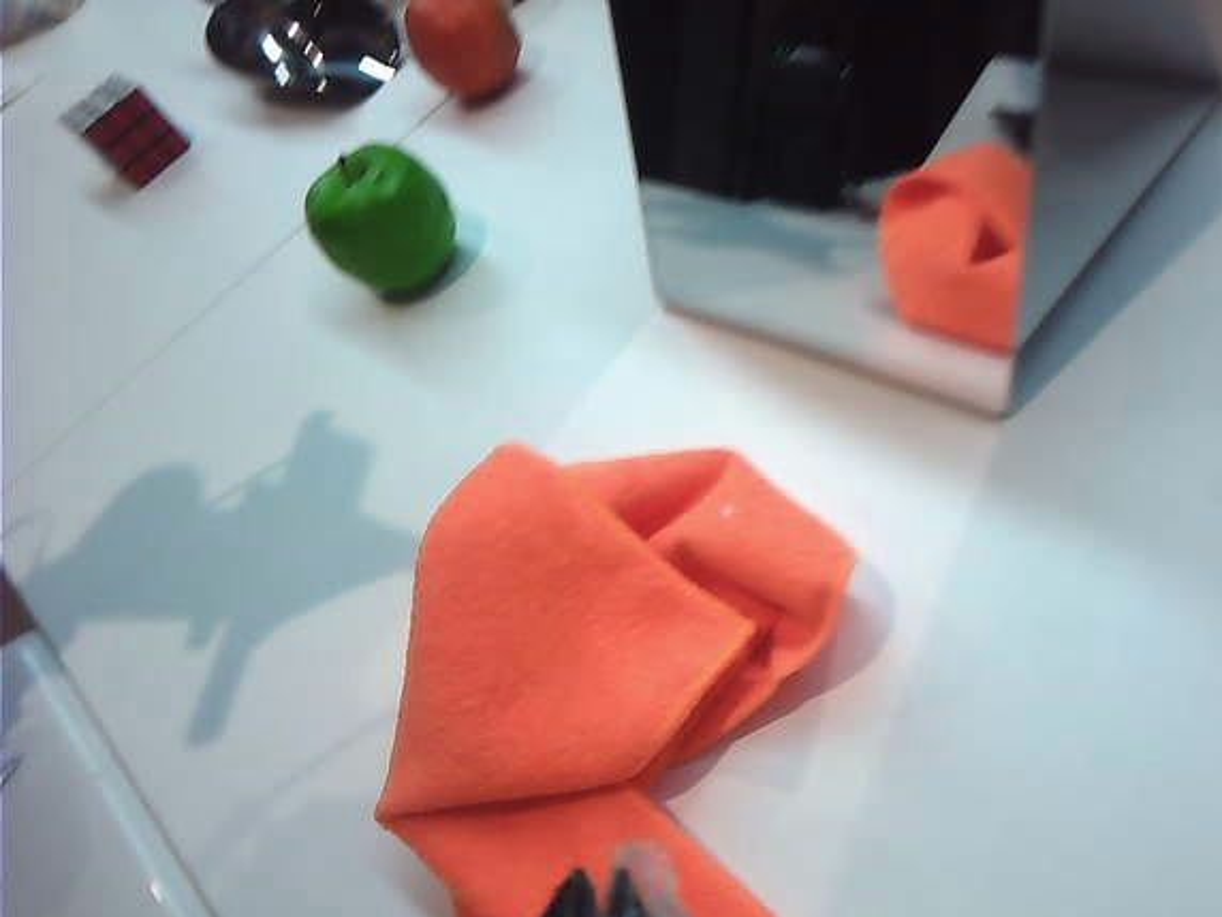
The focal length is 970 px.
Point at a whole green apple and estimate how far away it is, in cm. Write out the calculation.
Location: (381, 221)
Opposite edges: (340, 268), (435, 173)
Size in pixels = √((435 − 340)² + (268 − 173)²) = 134 px
Real size ≈ 7.7 cm
Depth = focal length × real size ÷ size in pixels = 970 × 7.7 ÷ 134 = 55.7 cm
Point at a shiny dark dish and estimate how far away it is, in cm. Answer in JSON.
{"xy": [306, 35], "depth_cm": 74.9}
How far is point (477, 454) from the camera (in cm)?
49.3
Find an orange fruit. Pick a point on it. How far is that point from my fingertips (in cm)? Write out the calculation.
Where the fingertips would meet: pixel (605, 888), depth ≈ 9.6 cm
Orange fruit: pixel (464, 39), depth ≈ 63.9 cm
Forward = object depth − fingertip depth = 63.9 − 9.6 = 54.3 cm
Right of the fingertips ≈ -14.2 cm
Down from the fingertips ≈ -34.5 cm
Straight-line distance = √(forward² + right² + down²) = √(54.3² + (-14.2)² + (-34.5)²) = 65.9 cm
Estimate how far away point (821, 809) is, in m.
0.339
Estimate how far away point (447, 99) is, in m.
0.709
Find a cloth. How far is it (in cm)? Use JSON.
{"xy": [601, 620], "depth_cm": 35.3}
